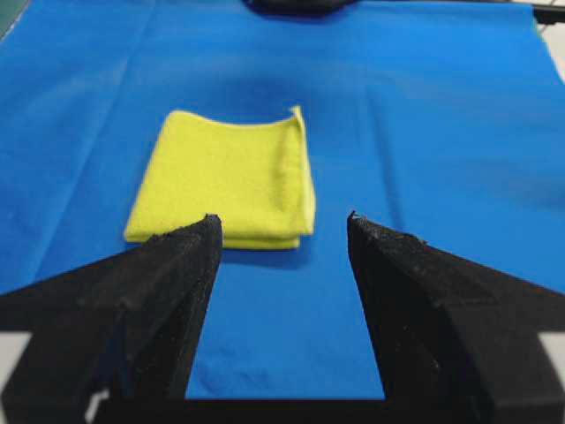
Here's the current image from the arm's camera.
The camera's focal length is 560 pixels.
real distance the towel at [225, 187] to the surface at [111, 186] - 10.6 centimetres
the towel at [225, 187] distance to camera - 48.4 centimetres
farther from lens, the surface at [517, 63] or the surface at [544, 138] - the surface at [517, 63]
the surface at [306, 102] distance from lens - 60.4 centimetres
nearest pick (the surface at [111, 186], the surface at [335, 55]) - the surface at [111, 186]
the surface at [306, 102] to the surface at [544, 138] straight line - 24.6 centimetres
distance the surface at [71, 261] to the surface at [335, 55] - 39.6 centimetres
